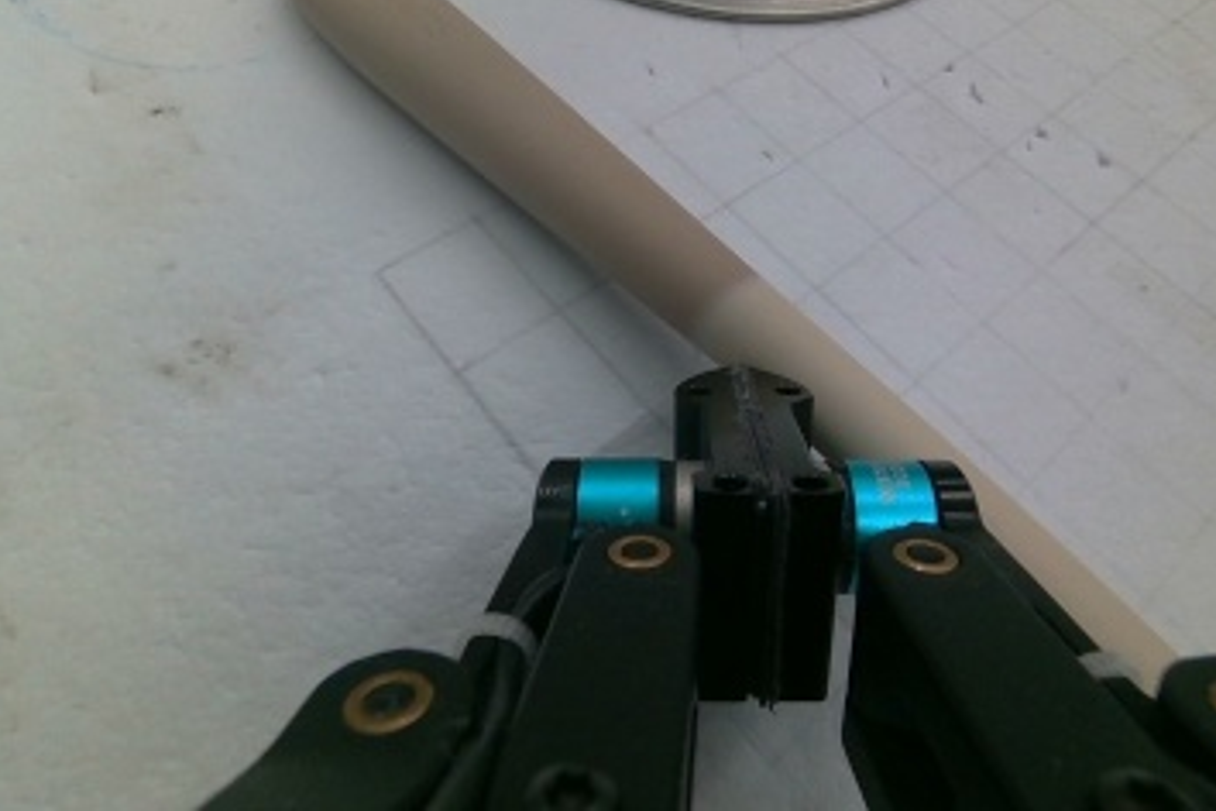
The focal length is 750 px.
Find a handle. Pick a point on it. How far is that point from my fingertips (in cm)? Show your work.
Where the fingertips would meet: at (727, 447), depth ≈ 11.4 cm
Handle: at (592, 194), depth ≈ 11.5 cm
Forward = object depth − fingertip depth = 11.5 − 11.4 = 0.1 cm
Right of the fingertips ≈ -2.1 cm
Down from the fingertips ≈ -3.9 cm
Distance = √(forward² + right² + down²) = √(0.1² + (-2.1)² + (-3.9)²) = 4.4 cm
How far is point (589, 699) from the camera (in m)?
0.052
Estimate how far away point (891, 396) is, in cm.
10.2
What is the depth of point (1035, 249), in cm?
14.4
